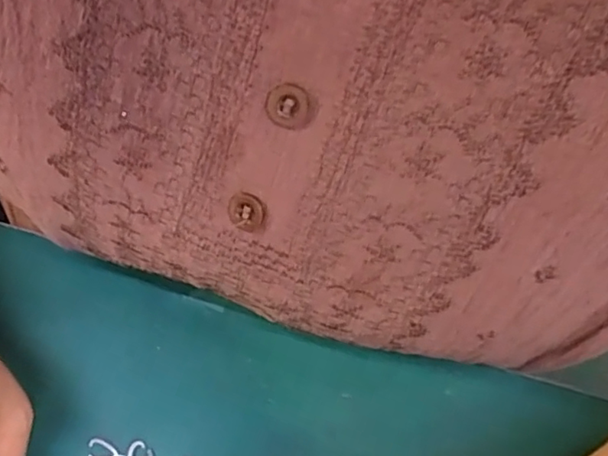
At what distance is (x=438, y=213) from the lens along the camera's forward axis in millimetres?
178

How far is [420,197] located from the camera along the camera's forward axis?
0.580 ft

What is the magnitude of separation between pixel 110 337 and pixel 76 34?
0.472ft

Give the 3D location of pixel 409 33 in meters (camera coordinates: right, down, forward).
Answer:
(0.028, -0.052, 0.166)

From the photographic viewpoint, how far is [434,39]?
0.165 metres

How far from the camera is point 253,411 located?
25.1 cm

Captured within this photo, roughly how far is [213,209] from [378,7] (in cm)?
7.8

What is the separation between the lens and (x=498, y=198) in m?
0.174

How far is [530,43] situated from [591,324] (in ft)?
0.353

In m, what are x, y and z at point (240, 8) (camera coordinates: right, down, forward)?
(-0.019, -0.062, 0.169)

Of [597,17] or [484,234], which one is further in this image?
[484,234]

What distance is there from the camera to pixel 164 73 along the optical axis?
176mm

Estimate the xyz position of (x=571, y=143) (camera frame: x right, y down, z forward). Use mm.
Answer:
(70, -22, 164)

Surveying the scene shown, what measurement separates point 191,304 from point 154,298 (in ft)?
0.062

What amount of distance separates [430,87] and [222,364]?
153mm

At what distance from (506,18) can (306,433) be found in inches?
6.86

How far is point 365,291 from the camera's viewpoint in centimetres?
19.9

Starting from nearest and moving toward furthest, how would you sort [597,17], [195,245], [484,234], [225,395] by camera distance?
[597,17], [484,234], [195,245], [225,395]

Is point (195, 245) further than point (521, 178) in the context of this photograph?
Yes

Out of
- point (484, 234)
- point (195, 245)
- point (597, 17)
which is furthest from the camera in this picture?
point (195, 245)

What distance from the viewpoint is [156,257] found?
215mm

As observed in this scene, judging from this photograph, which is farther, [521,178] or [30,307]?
[30,307]

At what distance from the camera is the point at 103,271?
0.903 ft
